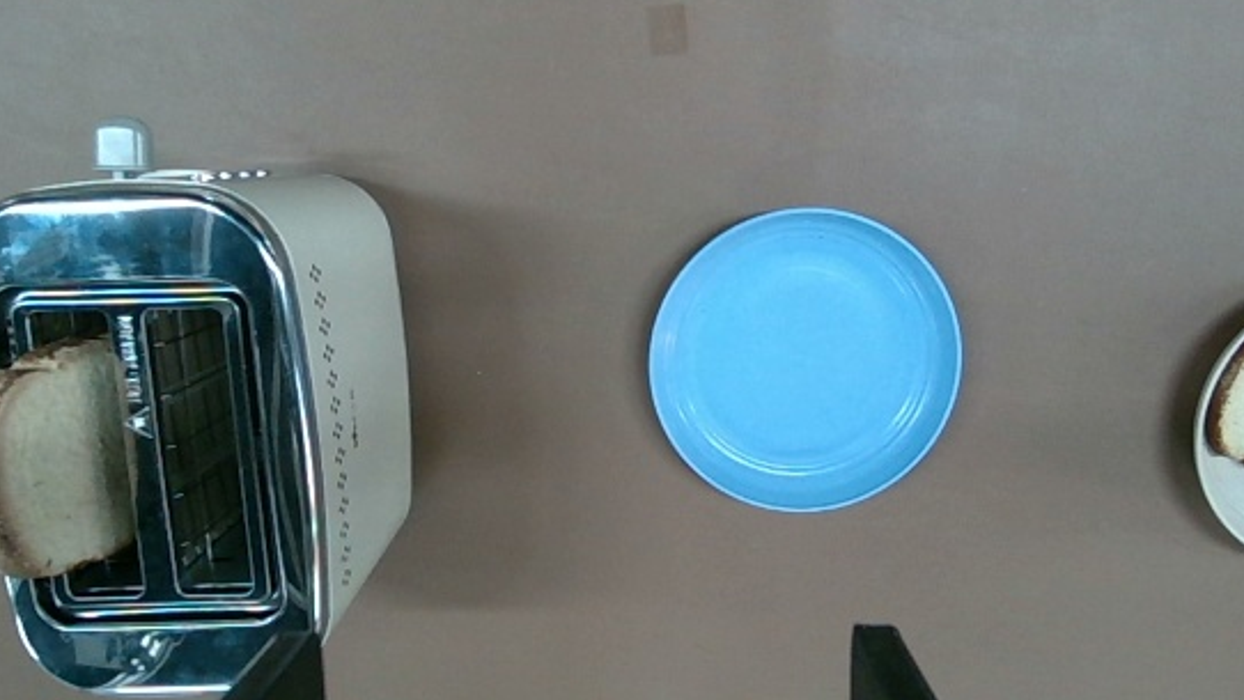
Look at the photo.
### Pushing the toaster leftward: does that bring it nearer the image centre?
no

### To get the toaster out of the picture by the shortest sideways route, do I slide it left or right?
left

